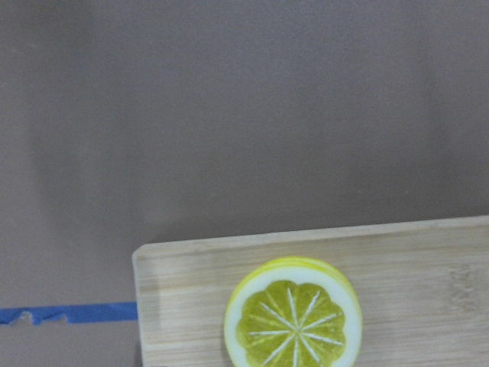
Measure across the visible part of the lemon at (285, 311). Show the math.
Real size: about 6.0 cm
Opposite edges: (226, 311), (361, 311)
Apparent size = 361 - 226 = 135 px
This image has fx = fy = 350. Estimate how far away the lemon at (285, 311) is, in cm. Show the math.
Depth = focal length * real size / apparent size = 350 * 6.0 / 135 = 15.6 cm
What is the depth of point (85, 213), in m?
0.190
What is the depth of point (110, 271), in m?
0.191
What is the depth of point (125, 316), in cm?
19.2
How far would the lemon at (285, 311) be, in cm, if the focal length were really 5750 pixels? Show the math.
Depth = focal length * real size / apparent size = 5750 * 6.0 / 135 = 255.6 cm
